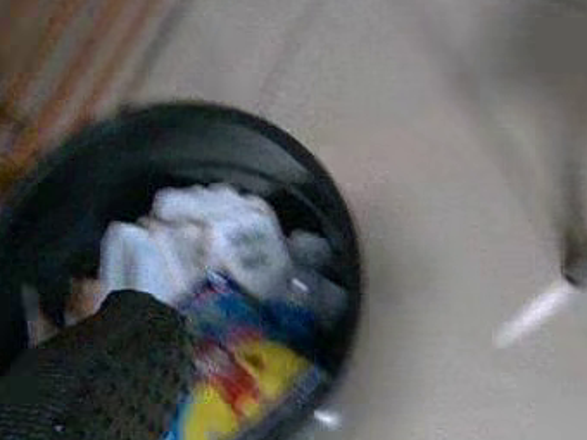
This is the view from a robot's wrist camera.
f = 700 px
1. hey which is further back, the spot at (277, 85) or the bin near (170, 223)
The spot at (277, 85)
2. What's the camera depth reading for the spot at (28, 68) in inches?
Approximately 30.3 in
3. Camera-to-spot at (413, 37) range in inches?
Approximately 29.1 in
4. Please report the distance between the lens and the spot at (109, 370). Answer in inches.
Approximately 3.2 in
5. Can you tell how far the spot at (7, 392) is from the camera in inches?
Approximately 3.0 in
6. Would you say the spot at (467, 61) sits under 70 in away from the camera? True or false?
True
